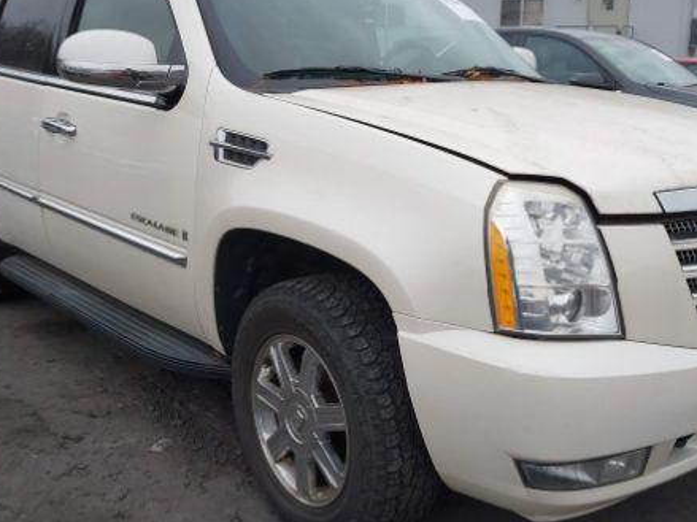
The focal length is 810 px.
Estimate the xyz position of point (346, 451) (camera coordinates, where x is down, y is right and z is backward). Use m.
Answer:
(0.54, 0.00, -2.31)

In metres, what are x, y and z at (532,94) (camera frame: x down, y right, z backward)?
(-0.61, 0.68, -2.92)

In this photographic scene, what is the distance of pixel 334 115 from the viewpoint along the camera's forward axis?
2.33 m

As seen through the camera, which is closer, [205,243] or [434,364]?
[434,364]

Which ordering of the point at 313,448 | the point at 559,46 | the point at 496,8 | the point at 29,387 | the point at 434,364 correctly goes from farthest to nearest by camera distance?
1. the point at 496,8
2. the point at 559,46
3. the point at 29,387
4. the point at 313,448
5. the point at 434,364

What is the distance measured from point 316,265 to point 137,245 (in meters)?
0.82

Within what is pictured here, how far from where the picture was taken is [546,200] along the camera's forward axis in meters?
1.92

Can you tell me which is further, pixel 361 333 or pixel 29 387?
pixel 29 387

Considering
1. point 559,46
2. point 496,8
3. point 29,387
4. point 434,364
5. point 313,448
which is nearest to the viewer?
point 434,364

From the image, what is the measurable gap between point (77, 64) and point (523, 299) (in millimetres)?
1740

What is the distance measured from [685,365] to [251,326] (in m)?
1.29

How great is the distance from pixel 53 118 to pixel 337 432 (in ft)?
6.41

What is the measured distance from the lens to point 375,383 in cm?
216

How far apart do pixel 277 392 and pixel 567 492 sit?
996mm

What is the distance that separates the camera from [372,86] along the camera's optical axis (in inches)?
109

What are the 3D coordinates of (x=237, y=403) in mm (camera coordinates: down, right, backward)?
(477, -369, -2748)

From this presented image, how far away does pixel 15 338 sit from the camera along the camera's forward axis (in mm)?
4295

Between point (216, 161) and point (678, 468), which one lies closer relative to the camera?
point (678, 468)

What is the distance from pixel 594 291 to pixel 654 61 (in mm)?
6750

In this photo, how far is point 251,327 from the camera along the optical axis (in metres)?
2.57

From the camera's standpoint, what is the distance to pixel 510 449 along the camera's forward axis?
191 cm

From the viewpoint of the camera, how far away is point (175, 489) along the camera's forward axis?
2.89 m

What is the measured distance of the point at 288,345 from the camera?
8.24ft
